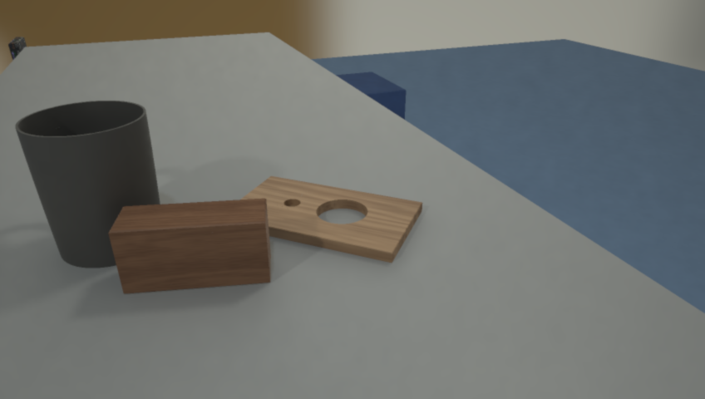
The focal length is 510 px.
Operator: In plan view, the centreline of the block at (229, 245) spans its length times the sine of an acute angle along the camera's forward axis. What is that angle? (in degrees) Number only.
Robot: 8
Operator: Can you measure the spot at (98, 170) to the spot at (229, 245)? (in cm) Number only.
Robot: 9.3
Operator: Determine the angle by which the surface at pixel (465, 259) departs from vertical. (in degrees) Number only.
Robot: 90
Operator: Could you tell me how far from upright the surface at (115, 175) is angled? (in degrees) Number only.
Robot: 2
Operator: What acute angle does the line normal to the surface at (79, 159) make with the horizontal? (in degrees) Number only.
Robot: 1
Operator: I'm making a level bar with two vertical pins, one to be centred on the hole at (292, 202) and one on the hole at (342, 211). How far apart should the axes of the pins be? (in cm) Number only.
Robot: 4.3
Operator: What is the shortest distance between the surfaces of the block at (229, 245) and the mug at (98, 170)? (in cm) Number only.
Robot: 0.5
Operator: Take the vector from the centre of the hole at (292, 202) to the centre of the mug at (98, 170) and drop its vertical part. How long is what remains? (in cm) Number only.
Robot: 13.4
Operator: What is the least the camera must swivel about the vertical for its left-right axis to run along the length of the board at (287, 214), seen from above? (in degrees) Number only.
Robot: 22
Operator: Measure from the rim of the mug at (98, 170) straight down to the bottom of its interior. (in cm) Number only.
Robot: 9.0
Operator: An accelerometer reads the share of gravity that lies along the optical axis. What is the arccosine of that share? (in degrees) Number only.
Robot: 63
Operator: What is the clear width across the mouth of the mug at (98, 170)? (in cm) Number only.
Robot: 7.3
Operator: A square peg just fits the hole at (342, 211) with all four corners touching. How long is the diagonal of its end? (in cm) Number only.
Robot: 4.0
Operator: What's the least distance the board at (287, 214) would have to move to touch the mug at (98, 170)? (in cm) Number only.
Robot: 4.0
